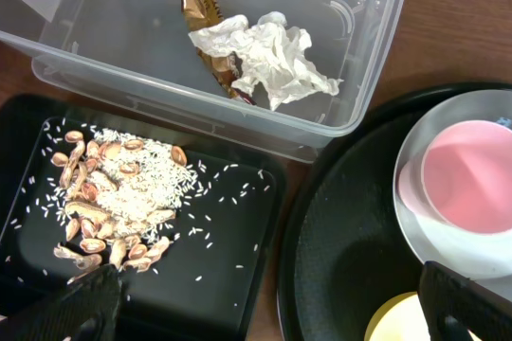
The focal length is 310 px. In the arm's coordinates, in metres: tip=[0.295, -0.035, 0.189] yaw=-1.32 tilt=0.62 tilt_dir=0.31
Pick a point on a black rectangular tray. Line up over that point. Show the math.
Black rectangular tray: at (180, 308)
Spot straight below the gripper: (280, 243)
Gap right in the image ≈ -0.091 m
Gap up in the image ≈ -0.060 m
Image right, in the arm's axes = (cos(yaw), sin(yaw)) = (cos(-1.32), sin(-1.32)) = (0.248, -0.969)
Image up, in the arm's axes = (-sin(yaw), cos(yaw)) = (0.969, 0.248)
Move = gap right × image right + gap up × image up = -0.091 × (0.248, -0.969) + (-0.060) × (0.969, 0.248) = (-0.081, 0.073) m
Goal = tip + move = (0.295, -0.035) + (-0.081, 0.073) = (0.214, 0.038) m
Length of the move = √((-0.081)² + 0.073²) = 0.109 m
Lined up already (within 0.02 m)? 0.109 ≥ 0.02, so no
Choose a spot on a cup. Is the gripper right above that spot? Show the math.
Cup: at (471, 180)
Spot straight below the gripper: (280, 243)
Gap right in the image ≈ 0.160 m
Gap up in the image ≈ 0.053 m
Image right, in the arm's axes = (cos(yaw), sin(yaw)) = (cos(-1.32), sin(-1.32)) = (0.248, -0.969)
Image up, in the arm's axes = (-sin(yaw), cos(yaw)) = (0.969, 0.248)
Move = gap right × image right + gap up × image up = 0.160 × (0.248, -0.969) + 0.053 × (0.969, 0.248) = (0.091, -0.142) m
Goal = tip + move = (0.295, -0.035) + (0.091, -0.142) = (0.386, -0.177) m
Length of the move = √(0.091² + (-0.142)²) = 0.169 m
Lined up (within 0.02 m)? 0.169 ≥ 0.02, so no
